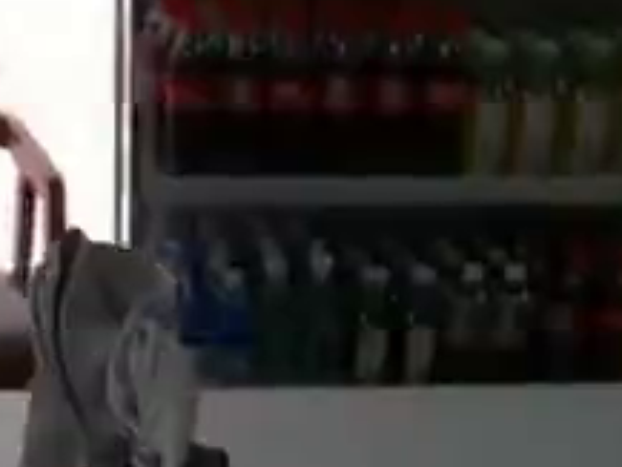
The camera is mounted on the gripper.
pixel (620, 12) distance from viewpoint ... 6 feet.
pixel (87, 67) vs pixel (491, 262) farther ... Pixel (87, 67).
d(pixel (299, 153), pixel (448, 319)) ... 1 foot.
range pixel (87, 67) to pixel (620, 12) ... 3 feet.
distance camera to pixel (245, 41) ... 4 feet.
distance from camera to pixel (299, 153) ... 5 feet.
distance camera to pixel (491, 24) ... 5 feet.
